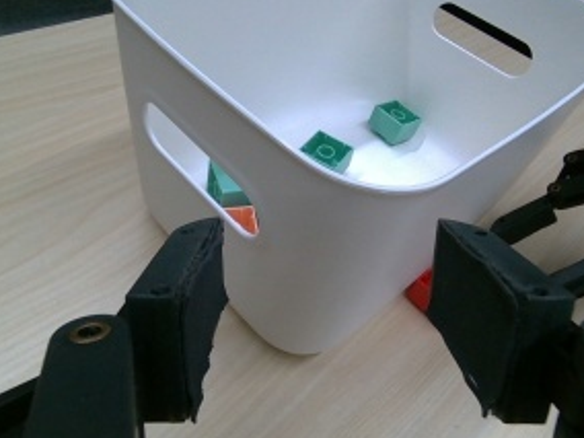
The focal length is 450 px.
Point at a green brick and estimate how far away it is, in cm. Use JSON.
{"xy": [393, 122], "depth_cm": 36.7}
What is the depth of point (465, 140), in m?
0.368
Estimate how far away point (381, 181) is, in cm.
35.5
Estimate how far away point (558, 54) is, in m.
0.294
